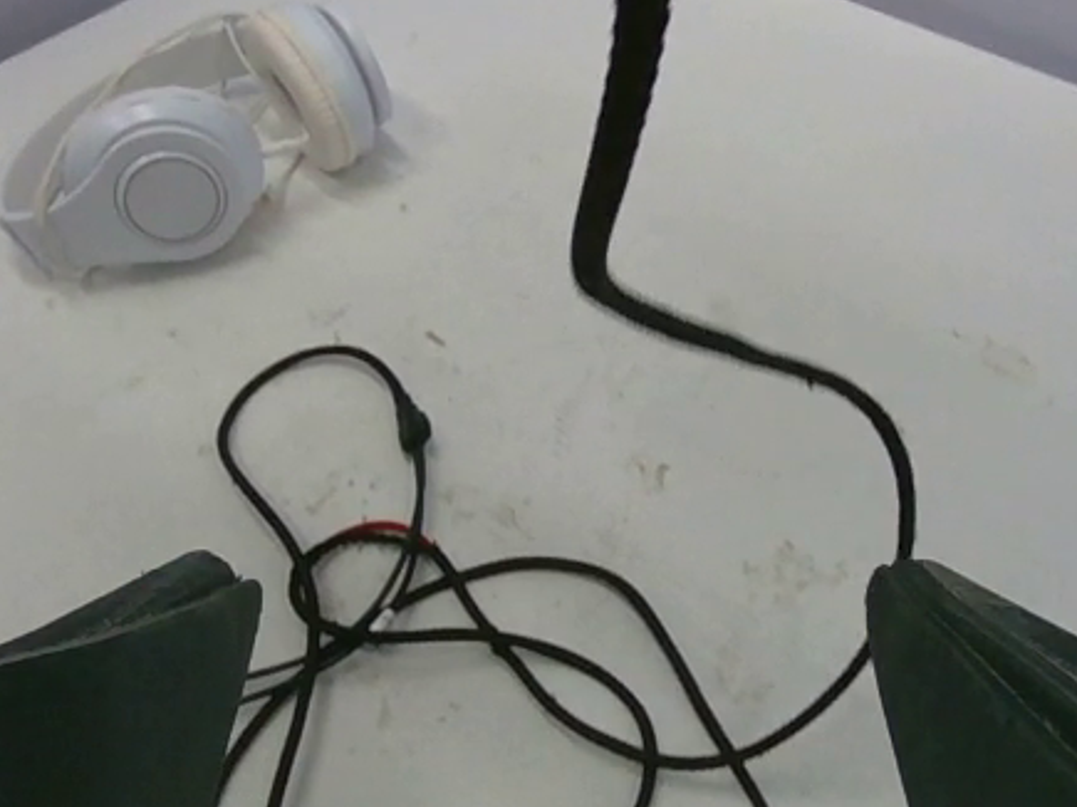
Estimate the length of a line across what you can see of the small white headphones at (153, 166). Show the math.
Actual size ≈ 18.9 cm
Opposite edges: (25, 249), (359, 36)
Size in pixels = √((359 − 25)² + (249 − 36)²) = 396 px
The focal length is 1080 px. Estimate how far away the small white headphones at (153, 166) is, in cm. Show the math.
Depth = focal length × actual size ÷ size in pixels = 1080 × 18.9 ÷ 396 = 51.5 cm
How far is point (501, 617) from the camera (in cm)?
39.2
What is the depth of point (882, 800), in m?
0.341
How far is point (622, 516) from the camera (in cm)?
41.8
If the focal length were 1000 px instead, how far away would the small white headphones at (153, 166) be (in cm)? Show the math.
Depth = focal length × actual size ÷ size in pixels = 1000 × 18.9 ÷ 396 = 47.7 cm
